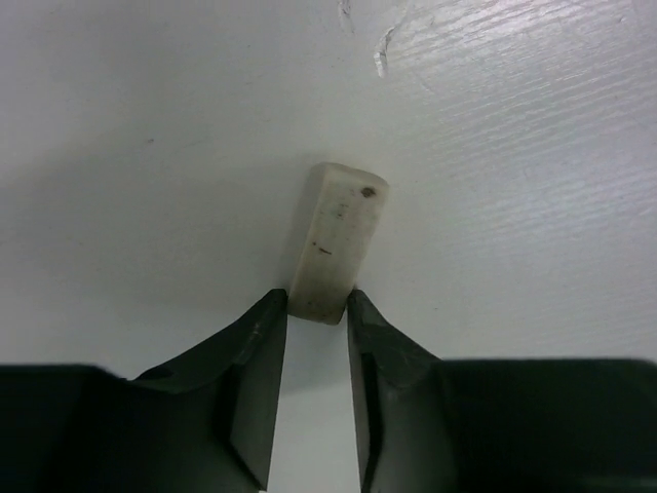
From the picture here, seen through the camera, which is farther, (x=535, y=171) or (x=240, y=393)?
(x=535, y=171)

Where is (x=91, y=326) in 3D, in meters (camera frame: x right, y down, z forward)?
(-0.096, 0.030, 0.159)

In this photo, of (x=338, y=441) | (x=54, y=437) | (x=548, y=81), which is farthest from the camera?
(x=338, y=441)

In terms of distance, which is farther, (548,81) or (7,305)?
(7,305)

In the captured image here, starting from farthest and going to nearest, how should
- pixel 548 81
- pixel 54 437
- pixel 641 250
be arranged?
pixel 641 250 > pixel 548 81 > pixel 54 437

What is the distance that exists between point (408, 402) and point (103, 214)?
0.426 ft

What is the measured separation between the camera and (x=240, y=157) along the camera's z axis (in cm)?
12.7

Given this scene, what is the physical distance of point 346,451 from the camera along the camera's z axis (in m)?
0.19

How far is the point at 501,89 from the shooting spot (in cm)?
11.6

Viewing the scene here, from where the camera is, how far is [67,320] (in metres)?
0.16

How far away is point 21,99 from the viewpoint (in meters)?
0.12

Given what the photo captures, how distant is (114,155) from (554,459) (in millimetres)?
138

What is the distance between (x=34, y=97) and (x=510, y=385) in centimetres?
14.7

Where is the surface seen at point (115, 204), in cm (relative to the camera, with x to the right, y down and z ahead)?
(-7.3, -1.6, 13.5)

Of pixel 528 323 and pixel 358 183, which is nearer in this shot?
pixel 358 183

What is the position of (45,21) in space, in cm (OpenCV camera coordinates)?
(-7.9, -6.4, 11.0)

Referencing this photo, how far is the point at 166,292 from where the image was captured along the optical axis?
151mm

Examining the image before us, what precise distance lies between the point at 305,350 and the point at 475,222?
0.270 feet

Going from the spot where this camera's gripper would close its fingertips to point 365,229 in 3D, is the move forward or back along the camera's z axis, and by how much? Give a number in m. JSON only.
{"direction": "back", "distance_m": 0.019}

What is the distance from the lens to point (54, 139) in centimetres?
12.5

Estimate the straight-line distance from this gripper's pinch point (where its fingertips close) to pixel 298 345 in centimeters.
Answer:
2.5

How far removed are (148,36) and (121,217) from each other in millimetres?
59

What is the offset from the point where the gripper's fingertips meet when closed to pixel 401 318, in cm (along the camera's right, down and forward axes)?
(3.3, 0.9, 0.5)

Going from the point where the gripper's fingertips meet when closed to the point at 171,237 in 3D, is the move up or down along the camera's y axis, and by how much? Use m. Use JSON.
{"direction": "up", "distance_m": 0.021}

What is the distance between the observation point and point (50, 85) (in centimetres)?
11.8

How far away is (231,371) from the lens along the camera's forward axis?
0.244ft
